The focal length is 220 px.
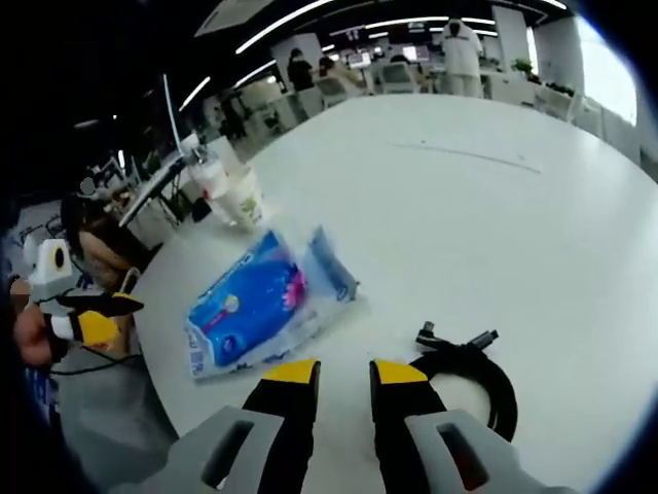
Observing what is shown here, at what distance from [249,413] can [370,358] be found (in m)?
0.122

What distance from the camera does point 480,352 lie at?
11.8cm

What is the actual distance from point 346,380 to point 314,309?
0.225 ft

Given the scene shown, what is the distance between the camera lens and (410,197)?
0.264 metres

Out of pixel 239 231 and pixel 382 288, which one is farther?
pixel 239 231

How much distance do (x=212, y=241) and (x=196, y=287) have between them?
101mm

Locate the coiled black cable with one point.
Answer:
[476,377]

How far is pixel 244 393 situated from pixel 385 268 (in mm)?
184

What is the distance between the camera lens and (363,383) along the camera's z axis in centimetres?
14.6

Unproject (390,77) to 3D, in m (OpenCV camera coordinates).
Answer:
(0.605, -2.139, 1.893)

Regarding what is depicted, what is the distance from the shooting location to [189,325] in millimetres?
171

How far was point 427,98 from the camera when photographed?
0.618 m

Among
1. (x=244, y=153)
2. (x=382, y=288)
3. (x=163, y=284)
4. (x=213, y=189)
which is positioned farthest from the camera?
(x=244, y=153)

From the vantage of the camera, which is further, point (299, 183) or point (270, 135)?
point (270, 135)

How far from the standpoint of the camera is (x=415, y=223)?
0.764 feet

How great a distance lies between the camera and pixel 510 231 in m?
0.186

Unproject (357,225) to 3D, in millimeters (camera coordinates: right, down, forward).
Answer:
(21, -37, 257)

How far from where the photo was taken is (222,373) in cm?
17.0
